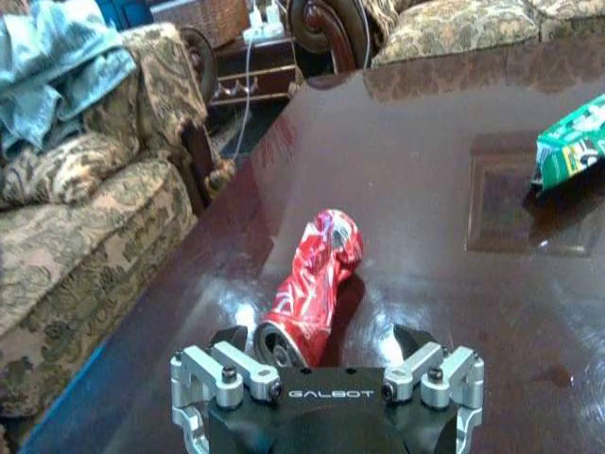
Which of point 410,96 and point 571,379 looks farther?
point 410,96

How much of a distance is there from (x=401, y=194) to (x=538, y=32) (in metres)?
0.899

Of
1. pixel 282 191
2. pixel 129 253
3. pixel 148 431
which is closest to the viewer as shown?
pixel 148 431

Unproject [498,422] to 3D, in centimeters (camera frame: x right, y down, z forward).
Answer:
(13.3, 9.9, 20.9)

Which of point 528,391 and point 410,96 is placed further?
point 410,96

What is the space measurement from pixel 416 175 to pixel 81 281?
0.680 meters

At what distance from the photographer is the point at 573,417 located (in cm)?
20.2

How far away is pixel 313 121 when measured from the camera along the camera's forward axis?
643 millimetres

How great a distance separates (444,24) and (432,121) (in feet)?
2.518

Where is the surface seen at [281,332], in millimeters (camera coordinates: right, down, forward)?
(-19, 57, 232)

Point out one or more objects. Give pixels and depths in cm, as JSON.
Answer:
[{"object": "crushed red can", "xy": [317, 278], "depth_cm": 26.5}]

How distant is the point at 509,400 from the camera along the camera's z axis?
0.216 m

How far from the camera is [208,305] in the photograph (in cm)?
35.3

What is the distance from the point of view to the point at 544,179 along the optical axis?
0.325 m

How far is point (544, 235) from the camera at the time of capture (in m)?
0.305

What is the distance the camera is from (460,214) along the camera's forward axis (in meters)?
0.354

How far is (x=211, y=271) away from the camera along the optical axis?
392mm

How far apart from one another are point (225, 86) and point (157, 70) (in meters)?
0.716
